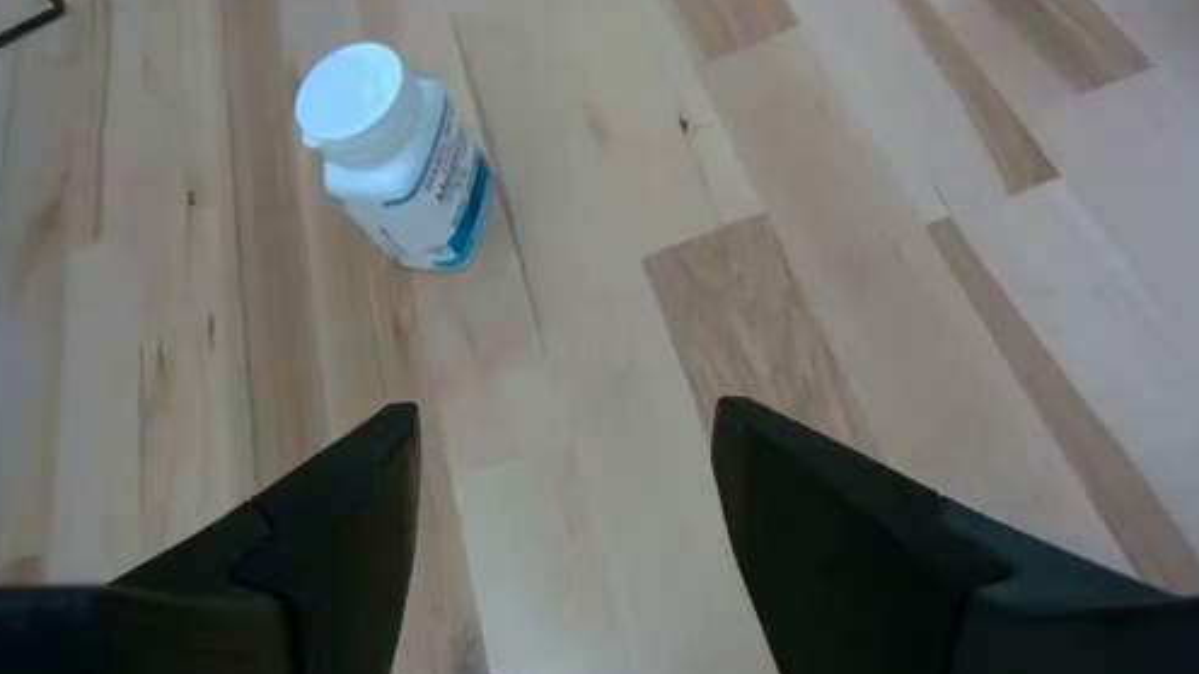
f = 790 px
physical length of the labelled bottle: 90 millimetres.
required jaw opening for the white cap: 41 millimetres.
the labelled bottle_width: 50 millimetres.
